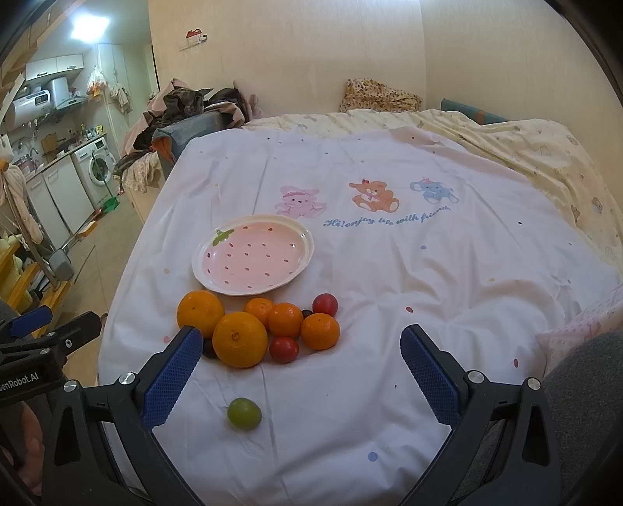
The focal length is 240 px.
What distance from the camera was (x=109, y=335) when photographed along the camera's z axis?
0.258 meters

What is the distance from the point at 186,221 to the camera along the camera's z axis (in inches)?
17.83

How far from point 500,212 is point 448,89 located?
1.532 m

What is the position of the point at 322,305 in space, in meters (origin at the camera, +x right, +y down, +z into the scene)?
(0.025, 0.056, 0.283)

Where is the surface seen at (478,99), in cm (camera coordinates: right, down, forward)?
(117.9, -106.5, 99.5)

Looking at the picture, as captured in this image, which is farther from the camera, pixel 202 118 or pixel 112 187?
pixel 112 187

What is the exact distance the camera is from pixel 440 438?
151 millimetres

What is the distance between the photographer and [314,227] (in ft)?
1.422

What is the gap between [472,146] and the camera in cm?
68.7

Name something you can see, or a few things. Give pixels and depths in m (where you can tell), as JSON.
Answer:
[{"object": "yellow quilt", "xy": [545, 156]}, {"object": "pink strawberry-print plate", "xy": [273, 222], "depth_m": 0.439}, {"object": "white bed sheet", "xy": [389, 273], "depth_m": 0.334}, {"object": "dark plum", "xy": [209, 348], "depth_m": 0.247}]

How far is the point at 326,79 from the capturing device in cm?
136.4

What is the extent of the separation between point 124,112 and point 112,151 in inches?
23.04

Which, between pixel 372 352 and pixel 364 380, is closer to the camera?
pixel 364 380

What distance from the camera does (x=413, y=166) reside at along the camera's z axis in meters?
0.623

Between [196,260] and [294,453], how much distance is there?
311 millimetres

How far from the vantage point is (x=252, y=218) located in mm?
445

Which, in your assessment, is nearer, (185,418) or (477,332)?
(185,418)

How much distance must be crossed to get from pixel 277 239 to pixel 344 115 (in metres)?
1.080
